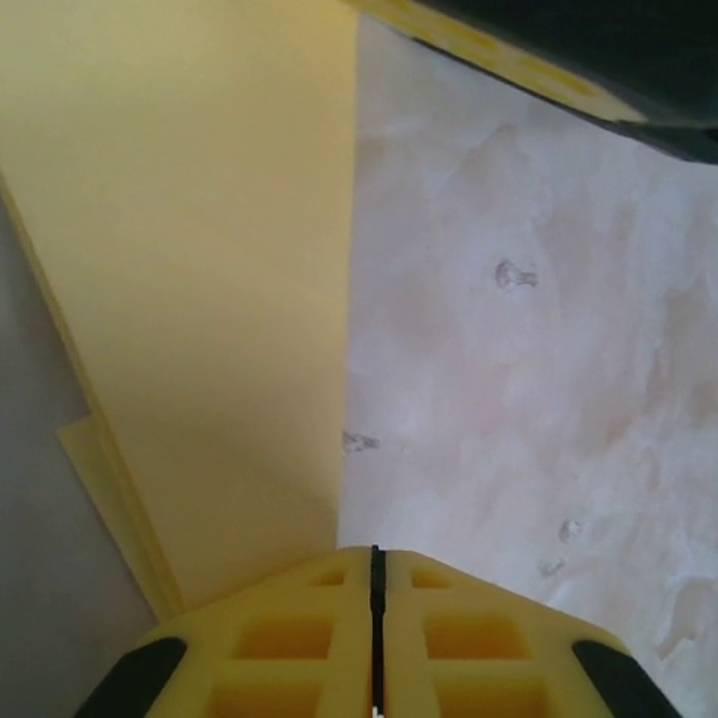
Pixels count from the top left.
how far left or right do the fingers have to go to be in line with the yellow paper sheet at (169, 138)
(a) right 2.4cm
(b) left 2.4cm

b

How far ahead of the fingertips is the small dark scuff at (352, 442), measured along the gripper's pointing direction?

1.8cm

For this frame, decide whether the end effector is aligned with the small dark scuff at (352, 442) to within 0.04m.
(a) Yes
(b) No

a

